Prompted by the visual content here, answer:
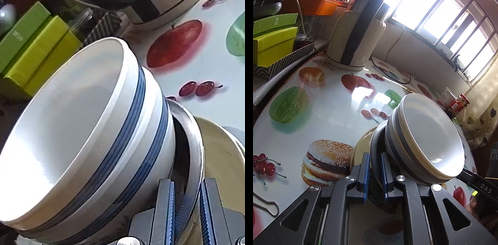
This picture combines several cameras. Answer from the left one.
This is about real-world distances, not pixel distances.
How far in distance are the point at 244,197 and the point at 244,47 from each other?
0.547 ft

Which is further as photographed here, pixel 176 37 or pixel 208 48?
pixel 176 37

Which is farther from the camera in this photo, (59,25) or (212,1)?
(59,25)

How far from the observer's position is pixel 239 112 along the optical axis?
208mm

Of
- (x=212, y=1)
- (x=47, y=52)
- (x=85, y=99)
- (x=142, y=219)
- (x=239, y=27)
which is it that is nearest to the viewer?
(x=142, y=219)

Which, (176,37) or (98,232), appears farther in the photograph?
(176,37)

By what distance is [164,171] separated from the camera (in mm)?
128

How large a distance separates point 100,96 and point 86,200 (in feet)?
0.27

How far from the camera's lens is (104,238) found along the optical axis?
124 mm

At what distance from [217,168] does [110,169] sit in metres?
0.07

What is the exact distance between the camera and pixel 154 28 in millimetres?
407

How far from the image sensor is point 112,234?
12.4 centimetres

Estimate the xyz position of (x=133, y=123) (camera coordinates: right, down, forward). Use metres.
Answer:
(0.005, 0.000, 0.116)

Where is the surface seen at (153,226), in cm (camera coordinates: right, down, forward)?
(0.9, 3.4, 9.0)

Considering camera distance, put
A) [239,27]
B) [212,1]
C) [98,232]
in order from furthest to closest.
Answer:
[212,1]
[239,27]
[98,232]

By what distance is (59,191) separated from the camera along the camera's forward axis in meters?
0.11

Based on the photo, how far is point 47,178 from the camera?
179mm

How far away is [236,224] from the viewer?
3.38 inches

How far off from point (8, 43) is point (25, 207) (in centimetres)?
41.3

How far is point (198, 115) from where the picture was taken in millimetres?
238

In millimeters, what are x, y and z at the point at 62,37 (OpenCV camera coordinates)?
(-116, -155, 517)

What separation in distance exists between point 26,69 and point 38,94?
316mm

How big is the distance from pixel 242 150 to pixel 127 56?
0.271 ft
